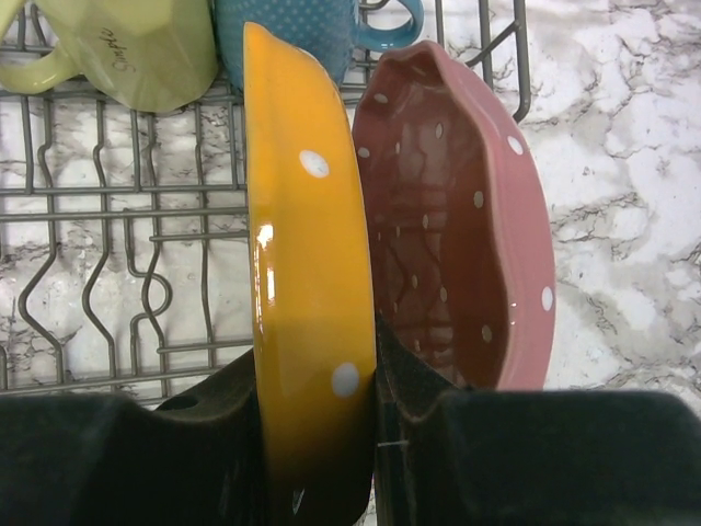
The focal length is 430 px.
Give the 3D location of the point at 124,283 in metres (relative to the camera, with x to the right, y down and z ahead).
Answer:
(-0.144, 0.011, 0.267)

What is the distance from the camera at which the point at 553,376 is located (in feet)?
1.107

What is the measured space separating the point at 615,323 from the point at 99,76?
0.402 m

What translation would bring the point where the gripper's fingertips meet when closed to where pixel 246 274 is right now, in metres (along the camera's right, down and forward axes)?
(-0.065, -0.014, 0.135)

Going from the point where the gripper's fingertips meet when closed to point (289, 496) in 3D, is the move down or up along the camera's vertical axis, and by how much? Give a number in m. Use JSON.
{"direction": "down", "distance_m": 0.025}

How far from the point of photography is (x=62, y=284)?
0.259m

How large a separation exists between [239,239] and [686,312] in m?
0.378

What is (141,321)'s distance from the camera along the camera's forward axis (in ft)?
0.882

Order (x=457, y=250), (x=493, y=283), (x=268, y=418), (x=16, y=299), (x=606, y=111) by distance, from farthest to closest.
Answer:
(x=606, y=111)
(x=16, y=299)
(x=457, y=250)
(x=493, y=283)
(x=268, y=418)

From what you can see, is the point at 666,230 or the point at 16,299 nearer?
the point at 16,299

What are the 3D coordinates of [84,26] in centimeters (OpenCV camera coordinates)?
(-11.4, -10.1, 17.9)

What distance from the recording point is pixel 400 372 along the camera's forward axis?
0.091 metres

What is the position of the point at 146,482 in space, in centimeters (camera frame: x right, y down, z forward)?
(-2.1, 2.2, 4.4)

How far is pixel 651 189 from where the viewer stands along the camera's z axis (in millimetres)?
362

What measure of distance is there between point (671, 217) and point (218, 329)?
382 mm

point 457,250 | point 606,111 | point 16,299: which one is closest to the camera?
point 457,250

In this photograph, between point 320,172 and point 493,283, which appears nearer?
point 320,172

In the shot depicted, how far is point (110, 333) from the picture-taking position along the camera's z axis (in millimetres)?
254

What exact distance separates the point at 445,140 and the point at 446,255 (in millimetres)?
45

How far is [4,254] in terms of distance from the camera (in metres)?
0.252

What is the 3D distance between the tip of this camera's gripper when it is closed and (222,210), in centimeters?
16.0

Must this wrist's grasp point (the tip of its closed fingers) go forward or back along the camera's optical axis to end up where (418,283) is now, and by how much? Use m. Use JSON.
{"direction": "forward", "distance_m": 0.055}

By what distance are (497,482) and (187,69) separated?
26.0cm

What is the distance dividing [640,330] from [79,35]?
1.406 ft

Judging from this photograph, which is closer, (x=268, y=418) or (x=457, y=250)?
(x=268, y=418)

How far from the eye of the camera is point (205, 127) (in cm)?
27.9

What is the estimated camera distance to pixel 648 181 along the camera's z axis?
1.185ft
